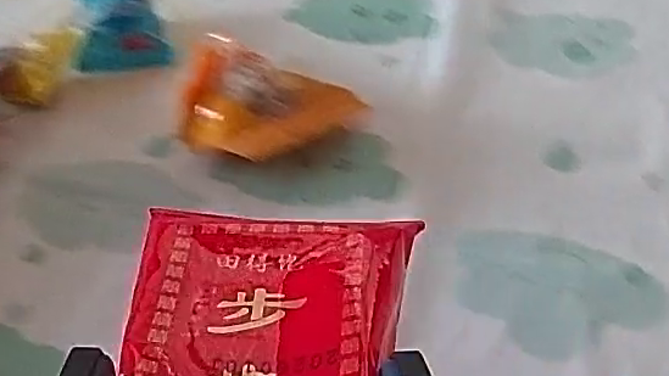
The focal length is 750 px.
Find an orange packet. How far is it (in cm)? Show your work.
Position in the image: (258, 105)
Endpoints: (183, 82), (321, 141)
Apparent size = sqrt((321 - 183)^2 + (141 - 82)^2) = 150 px
Real size ≈ 5.2 cm
Depth = focal length * real size / apparent size = 750 * 5.2 / 150 = 26.0 cm
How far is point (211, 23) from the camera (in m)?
0.337
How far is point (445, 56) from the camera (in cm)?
29.8
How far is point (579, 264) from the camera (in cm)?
22.0
